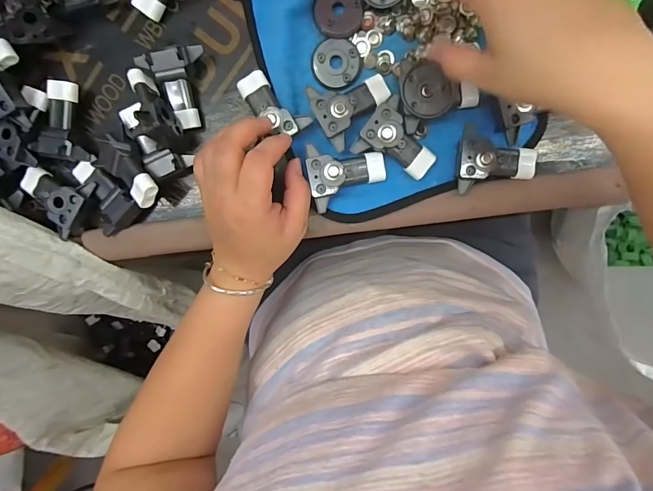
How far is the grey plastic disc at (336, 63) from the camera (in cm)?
31.9
